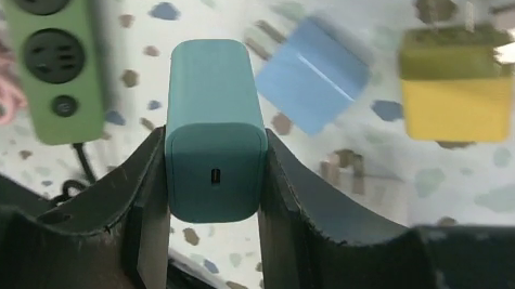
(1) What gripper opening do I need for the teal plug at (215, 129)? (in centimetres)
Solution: 2.6 cm.
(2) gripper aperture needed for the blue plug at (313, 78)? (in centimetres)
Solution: 4.1 cm.
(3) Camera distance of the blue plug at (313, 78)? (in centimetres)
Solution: 19.6 cm.
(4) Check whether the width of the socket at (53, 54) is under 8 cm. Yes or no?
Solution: Yes.
